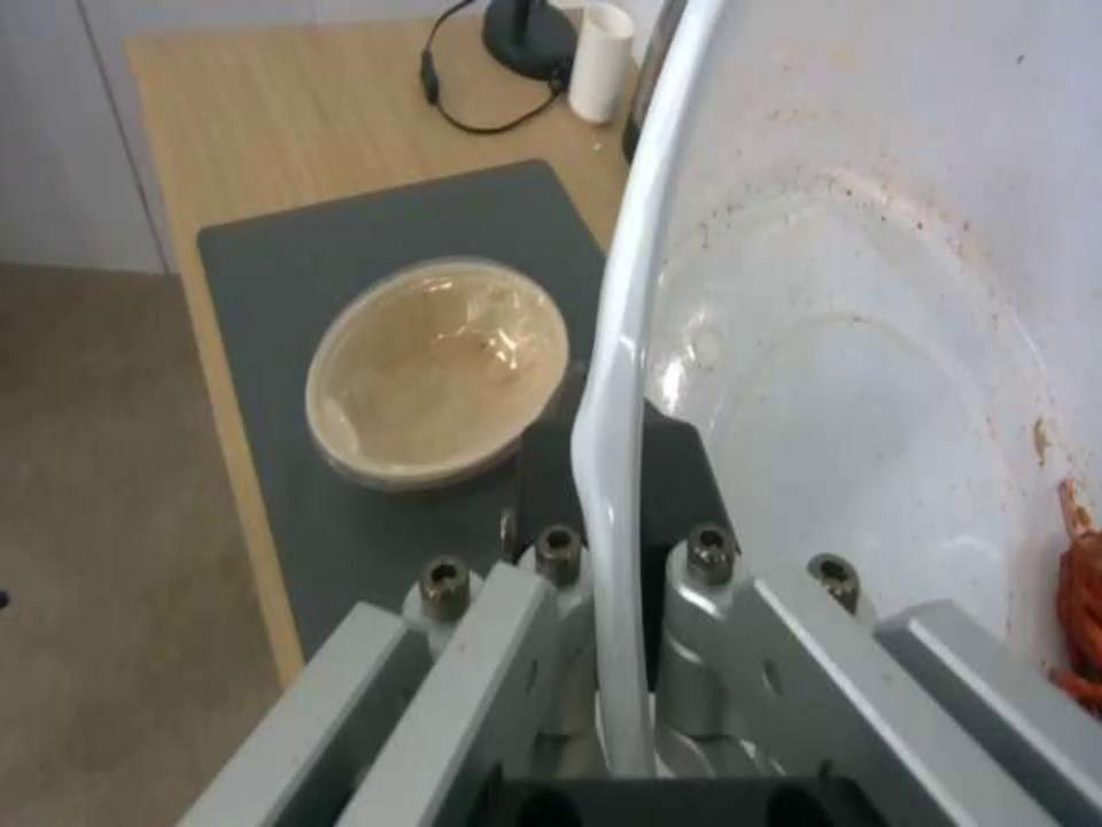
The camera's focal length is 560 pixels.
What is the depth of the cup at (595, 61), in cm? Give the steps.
True size ~ 7.1 cm
Edge pixels: (574, 57), (626, 68)
Apparent size = sqrt((626 - 574)**2 + (68 - 57)**2) = 53 px
Depth = focal length * true size / apparent size = 560 * 7.1 / 53 = 75.0 cm
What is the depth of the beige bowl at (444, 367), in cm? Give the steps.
True size ~ 21.5 cm
Edge pixels: (315, 438), (556, 307)
Apparent size = sqrt((556 - 315)**2 + (438 - 307)**2) = 274 px
Depth = focal length * true size / apparent size = 560 * 21.5 / 274 = 43.9 cm
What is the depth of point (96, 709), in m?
1.002
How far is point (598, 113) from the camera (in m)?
0.761
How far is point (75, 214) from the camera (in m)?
1.292
